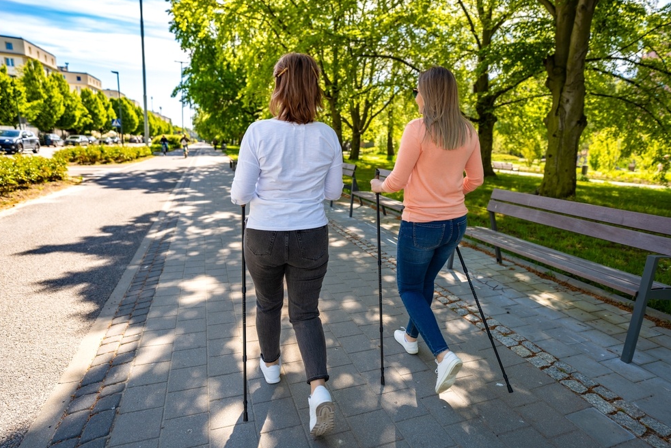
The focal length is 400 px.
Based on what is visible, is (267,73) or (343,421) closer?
(343,421)

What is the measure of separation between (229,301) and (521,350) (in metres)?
2.97

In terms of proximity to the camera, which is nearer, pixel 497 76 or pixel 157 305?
pixel 157 305

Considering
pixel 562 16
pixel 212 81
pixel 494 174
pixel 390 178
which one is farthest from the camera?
pixel 212 81

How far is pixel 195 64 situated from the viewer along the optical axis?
26.1 m

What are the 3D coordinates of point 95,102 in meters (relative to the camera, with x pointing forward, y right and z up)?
(66.00, -39.27, 19.77)

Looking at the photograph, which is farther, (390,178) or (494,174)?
(494,174)

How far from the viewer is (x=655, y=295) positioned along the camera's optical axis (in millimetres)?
3344

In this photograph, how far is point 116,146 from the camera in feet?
82.0

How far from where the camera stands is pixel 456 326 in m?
3.99

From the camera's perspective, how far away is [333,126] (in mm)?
17812

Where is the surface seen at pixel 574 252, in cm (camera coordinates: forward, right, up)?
(638, 377, -45)

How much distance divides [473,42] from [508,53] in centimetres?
683

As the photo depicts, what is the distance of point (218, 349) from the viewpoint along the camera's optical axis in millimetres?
3465

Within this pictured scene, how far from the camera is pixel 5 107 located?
42923 millimetres

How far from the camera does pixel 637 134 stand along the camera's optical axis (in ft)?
46.5

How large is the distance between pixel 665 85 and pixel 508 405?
14.2 meters

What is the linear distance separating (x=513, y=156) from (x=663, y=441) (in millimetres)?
73352

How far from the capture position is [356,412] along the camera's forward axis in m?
2.71

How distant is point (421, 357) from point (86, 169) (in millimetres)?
20837

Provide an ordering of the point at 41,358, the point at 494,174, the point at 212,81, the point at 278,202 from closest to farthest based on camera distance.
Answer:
the point at 278,202
the point at 41,358
the point at 494,174
the point at 212,81

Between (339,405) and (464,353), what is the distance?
51.4 inches

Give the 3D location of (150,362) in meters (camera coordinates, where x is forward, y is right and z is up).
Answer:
(3.26, -1.50, -1.12)
